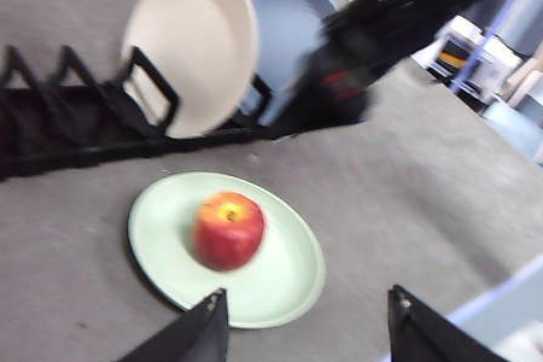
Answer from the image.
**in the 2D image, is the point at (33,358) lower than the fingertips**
yes

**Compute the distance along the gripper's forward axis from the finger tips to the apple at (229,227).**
352 millimeters

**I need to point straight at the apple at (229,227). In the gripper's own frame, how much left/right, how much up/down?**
74 millimeters to the left, 135 millimeters down

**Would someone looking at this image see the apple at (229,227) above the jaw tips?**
yes

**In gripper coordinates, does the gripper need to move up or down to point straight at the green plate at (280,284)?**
down

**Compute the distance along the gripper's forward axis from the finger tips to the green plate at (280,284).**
384 millimeters

